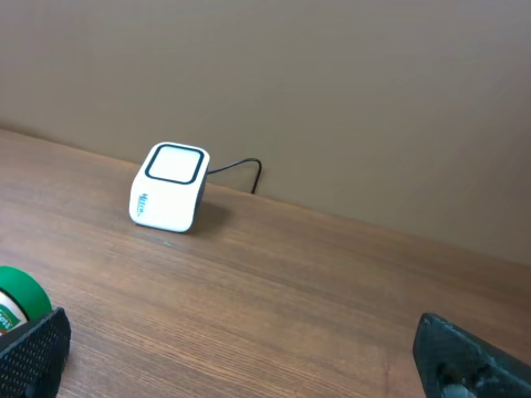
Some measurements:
Query: From the camera's view, is it untrue that the white barcode scanner is not to the left of the jar?
(A) yes (B) no
Result: B
Query: Which side of the frame, right or left, holds the green lid?
(A) left (B) right
Result: A
Query: After a quarter turn to the left, which edge would the green lid be closer to, the top or bottom?
(A) bottom (B) top
Result: A
Query: Assuming they are the same real size, which would fill less of this camera's frame, the white barcode scanner or the green lid?
(A) the white barcode scanner (B) the green lid
Result: A
Query: If the image were flipped so that up becomes down, which side of the jar would the white barcode scanner be on, left or right?
(A) right (B) left
Result: A
Query: Cutting away the image from the bottom up, is the white barcode scanner gone before the green lid?
(A) yes (B) no
Result: B
